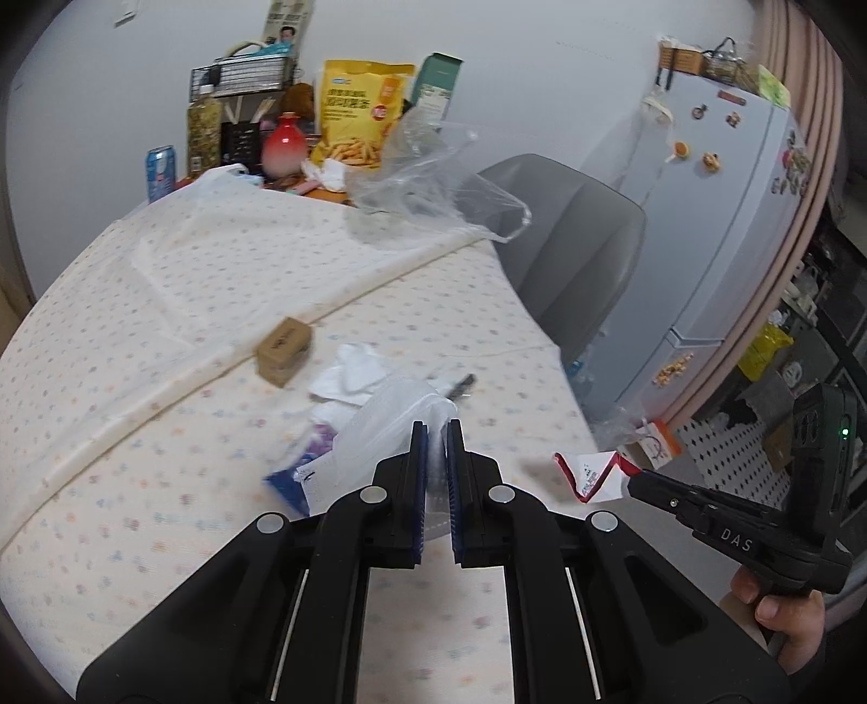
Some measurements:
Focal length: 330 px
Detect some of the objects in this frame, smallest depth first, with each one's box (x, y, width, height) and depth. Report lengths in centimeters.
blue purple packet: [266, 424, 71, 92]; 17.4 cm
crumpled white tissue: [309, 401, 50, 32]; 20.8 cm
small brown box: [256, 318, 57, 70]; 22.3 cm
crumpled white tissue: [308, 343, 85, 63]; 23.1 cm
clear plastic bag: [346, 109, 185, 133]; 35.6 cm
red vase: [262, 113, 45, 66]; 55.3 cm
yellow snack bag: [310, 60, 105, 108]; 55.4 cm
crumpled white tissue: [301, 159, 49, 34]; 59.7 cm
gray chair: [480, 154, 166, 212]; 65.0 cm
green box: [411, 53, 51, 69]; 66.0 cm
clear plastic bag: [590, 406, 55, 46]; 95.8 cm
clear plastic bag: [566, 343, 29, 62]; 113.1 cm

